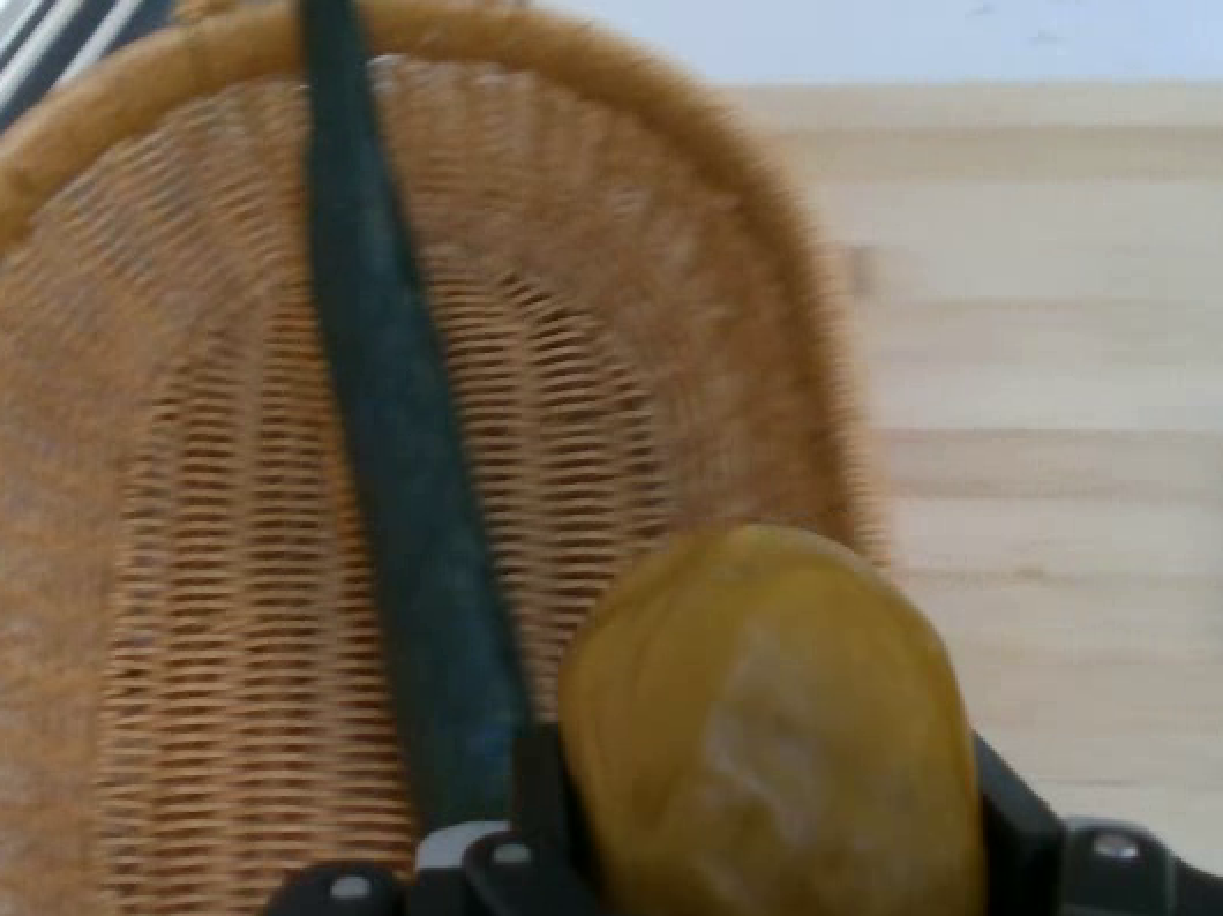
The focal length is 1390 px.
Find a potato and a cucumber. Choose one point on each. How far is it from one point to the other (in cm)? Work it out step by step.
Potato: pixel (774, 762), depth ≈ 14.4 cm
Cucumber: pixel (404, 462), depth ≈ 37.5 cm
Offset in the image plane ≈ 6.9 cm
Depth offset = 37.5 - 14.4 = 23.1 cm
Straight-line distance = √(offset in the image plane² + depth offset²) = √(6.9² + 23.1²) = 24.1 cm
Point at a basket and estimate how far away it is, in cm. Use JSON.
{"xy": [47, 691], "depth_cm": 38.8}
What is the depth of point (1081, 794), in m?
0.393
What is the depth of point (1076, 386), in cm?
44.0
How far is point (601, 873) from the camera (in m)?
0.154
